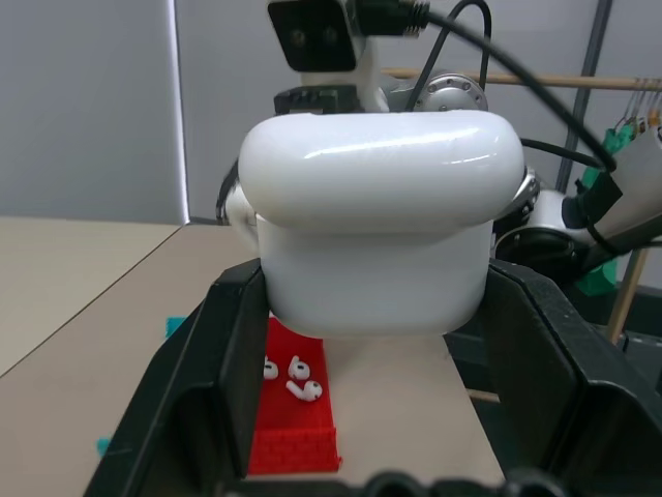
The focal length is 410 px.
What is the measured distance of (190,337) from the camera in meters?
0.07

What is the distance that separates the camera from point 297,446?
0.783 feet

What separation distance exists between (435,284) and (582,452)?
3.8 cm

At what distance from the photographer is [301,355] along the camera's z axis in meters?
0.35

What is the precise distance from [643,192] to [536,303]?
28.0 cm

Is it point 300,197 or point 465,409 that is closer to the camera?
point 300,197

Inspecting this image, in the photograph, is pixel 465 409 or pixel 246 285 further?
pixel 465 409

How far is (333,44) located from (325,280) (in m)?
0.15

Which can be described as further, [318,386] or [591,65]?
[591,65]

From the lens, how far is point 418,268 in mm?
85

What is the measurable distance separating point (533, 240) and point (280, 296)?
29.7 cm

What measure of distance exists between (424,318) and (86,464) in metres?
0.25

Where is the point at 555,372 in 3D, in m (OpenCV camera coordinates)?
(0.035, 0.019, 0.063)

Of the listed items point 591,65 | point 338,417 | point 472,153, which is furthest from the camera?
point 591,65

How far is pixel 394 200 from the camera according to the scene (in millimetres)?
72

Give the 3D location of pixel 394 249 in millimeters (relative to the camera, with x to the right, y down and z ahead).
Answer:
(13, 0, 84)

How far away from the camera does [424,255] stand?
0.277 feet

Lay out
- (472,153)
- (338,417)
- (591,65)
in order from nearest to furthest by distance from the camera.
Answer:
(472,153) < (338,417) < (591,65)

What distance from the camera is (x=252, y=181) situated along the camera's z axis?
75 millimetres

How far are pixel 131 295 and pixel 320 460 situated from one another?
31.2 centimetres

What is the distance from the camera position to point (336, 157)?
0.232 ft

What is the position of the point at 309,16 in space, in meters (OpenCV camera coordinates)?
(-0.010, -0.109, 0.188)

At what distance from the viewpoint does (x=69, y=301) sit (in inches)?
16.97
